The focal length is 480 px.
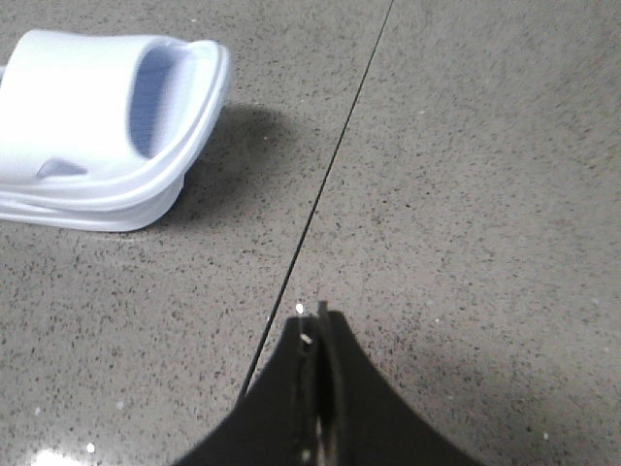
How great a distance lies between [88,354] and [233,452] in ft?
0.849

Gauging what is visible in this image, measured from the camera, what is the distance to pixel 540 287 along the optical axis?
11.78 inches

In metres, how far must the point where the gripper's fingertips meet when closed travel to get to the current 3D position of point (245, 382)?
0.176

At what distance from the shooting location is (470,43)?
395mm

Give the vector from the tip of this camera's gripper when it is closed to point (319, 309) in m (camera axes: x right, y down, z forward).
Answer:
(0.004, 0.018, 0.156)

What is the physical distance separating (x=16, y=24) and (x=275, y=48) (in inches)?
8.95

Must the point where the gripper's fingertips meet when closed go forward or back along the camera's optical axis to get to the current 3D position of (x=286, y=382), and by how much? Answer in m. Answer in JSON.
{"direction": "back", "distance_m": 0.034}

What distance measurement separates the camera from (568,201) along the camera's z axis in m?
0.327

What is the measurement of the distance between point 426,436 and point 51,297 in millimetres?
297

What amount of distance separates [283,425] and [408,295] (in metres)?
0.238

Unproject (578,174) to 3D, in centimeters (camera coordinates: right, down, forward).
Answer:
(18.9, -3.3, 33.6)

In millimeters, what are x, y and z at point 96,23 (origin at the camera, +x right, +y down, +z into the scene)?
(-181, -170, 415)

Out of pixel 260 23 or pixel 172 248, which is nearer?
pixel 172 248

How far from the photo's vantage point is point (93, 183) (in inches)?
10.34

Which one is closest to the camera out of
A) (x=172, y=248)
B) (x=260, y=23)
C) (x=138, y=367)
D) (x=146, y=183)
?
(x=146, y=183)

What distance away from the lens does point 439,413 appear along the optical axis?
0.268m

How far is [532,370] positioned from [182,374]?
20.2cm

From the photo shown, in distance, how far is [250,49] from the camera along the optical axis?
1.307ft

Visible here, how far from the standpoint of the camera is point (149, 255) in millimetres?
315

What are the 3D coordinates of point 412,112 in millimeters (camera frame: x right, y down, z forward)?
(80, -83, 364)

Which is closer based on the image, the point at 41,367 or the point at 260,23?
the point at 41,367

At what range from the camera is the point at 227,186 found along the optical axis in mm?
337

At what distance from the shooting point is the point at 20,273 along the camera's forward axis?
312 mm

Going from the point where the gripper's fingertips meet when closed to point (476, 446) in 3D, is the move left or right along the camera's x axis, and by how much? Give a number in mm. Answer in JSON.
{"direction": "right", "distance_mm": 88}

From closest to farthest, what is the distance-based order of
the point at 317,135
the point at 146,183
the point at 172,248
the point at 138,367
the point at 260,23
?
the point at 146,183 → the point at 138,367 → the point at 172,248 → the point at 317,135 → the point at 260,23

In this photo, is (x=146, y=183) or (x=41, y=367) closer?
(x=146, y=183)

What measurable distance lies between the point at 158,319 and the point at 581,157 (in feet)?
1.013
